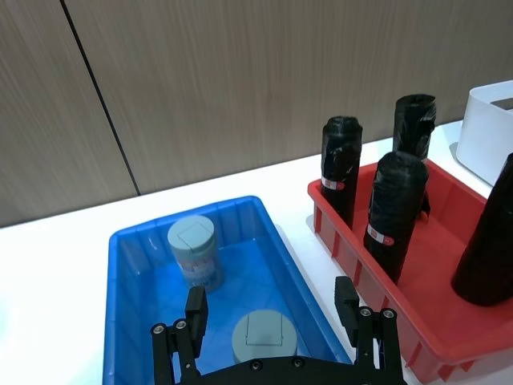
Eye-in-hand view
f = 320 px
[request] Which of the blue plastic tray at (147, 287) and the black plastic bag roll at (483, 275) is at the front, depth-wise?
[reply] The black plastic bag roll
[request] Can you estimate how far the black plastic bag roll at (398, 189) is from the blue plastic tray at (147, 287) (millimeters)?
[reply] 295 millimeters
